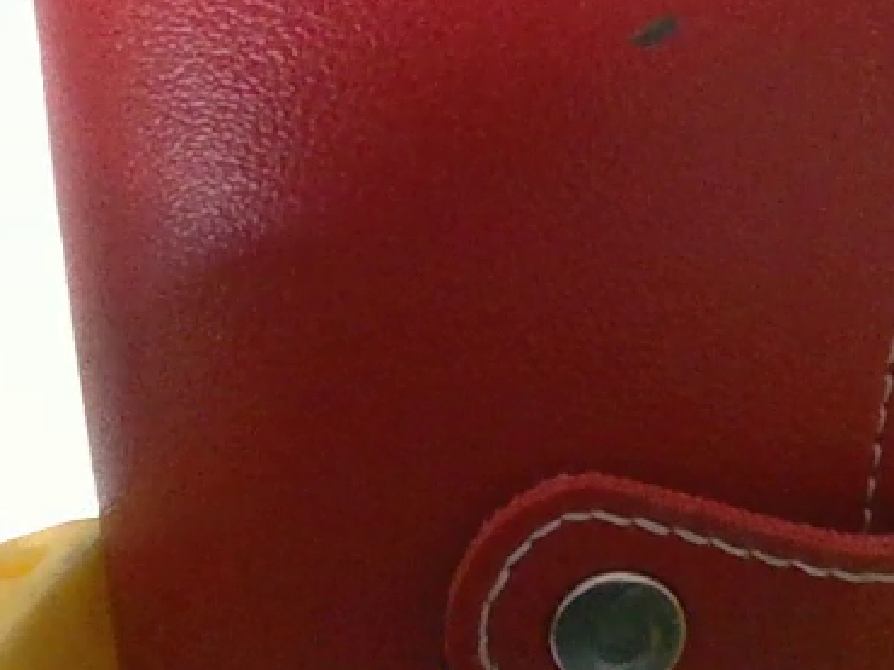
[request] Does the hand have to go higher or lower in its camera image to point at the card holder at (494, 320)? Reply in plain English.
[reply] In the camera picture, the jaws need to travel toward the card holder by going up.
